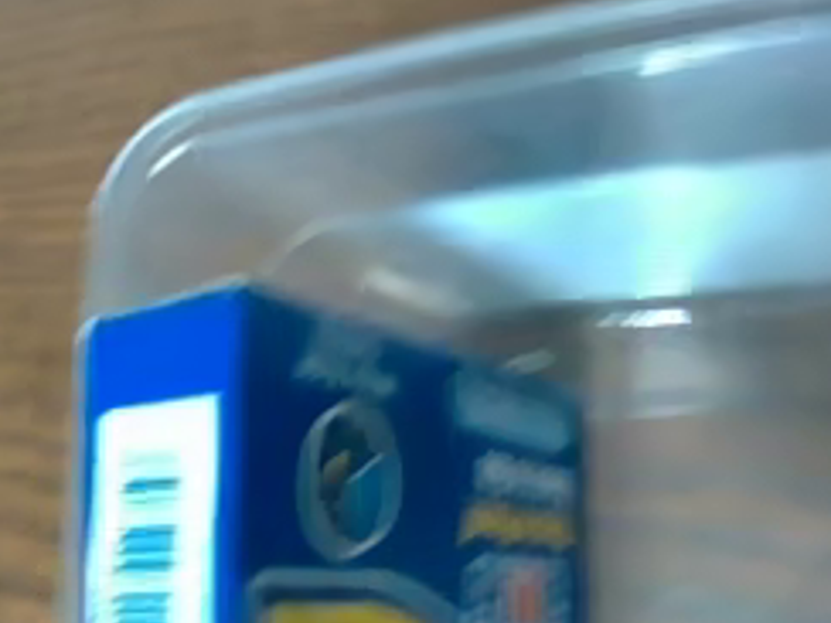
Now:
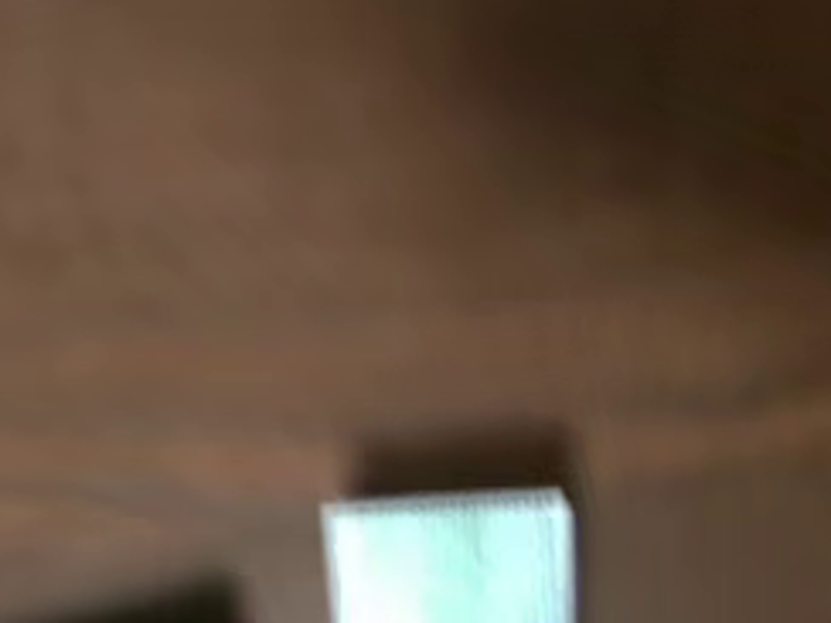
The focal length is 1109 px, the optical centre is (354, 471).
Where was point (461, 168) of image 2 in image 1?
out of view
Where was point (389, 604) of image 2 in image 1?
out of view
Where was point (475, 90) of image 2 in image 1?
out of view
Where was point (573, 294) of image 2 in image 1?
out of view
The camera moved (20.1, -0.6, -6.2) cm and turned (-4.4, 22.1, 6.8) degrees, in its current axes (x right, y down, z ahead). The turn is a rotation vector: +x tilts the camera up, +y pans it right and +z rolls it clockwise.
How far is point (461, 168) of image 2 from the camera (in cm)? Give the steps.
Same point in image 1: out of view, so can't triangulate
Depth by eye ≈ 25.9 cm
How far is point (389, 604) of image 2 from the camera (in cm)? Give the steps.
Same point in image 1: out of view, so can't triangulate
Depth by eye ≈ 23.5 cm
